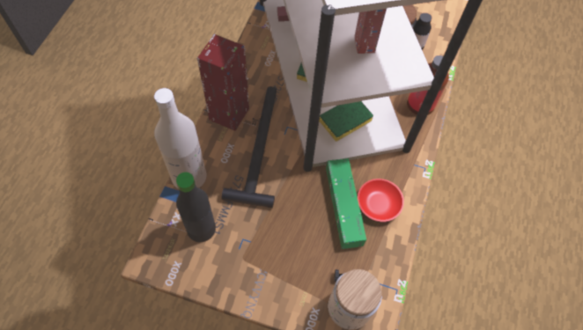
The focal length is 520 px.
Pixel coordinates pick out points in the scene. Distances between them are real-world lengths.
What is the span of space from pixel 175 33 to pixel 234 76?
1647mm

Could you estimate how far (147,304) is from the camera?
1936 mm

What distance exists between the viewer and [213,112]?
1.163 m

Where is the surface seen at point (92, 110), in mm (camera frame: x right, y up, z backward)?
(-896, 245, -2327)

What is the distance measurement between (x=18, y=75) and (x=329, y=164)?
1.911 metres

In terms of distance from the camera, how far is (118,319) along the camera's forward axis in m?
1.906

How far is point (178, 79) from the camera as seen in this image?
242.3 cm

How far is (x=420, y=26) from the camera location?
4.119 ft

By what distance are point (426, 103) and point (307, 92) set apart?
32.5 centimetres

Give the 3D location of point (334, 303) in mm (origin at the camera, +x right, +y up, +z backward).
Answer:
(77, -248, -924)

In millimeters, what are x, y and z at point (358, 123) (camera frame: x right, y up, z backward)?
(153, 94, -1168)

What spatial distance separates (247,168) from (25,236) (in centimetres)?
132.9

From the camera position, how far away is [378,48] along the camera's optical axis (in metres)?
1.001

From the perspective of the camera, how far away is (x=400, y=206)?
43.28 inches

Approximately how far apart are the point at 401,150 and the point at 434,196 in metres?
1.075

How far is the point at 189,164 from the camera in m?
1.021

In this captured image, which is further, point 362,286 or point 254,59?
point 254,59

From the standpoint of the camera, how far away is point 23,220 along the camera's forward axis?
81.66 inches

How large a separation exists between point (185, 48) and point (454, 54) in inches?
73.13
